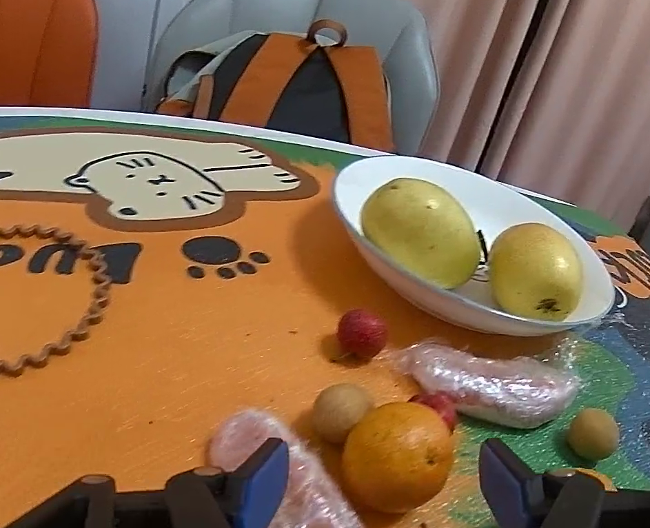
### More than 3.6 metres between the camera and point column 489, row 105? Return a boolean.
False

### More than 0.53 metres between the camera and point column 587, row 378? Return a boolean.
False

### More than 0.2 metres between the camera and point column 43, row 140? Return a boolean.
True

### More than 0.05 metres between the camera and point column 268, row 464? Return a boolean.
True

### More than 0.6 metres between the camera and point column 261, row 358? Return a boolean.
False

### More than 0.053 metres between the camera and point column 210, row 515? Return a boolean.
True

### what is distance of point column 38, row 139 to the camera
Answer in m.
0.403

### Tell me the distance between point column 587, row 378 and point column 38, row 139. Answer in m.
0.481

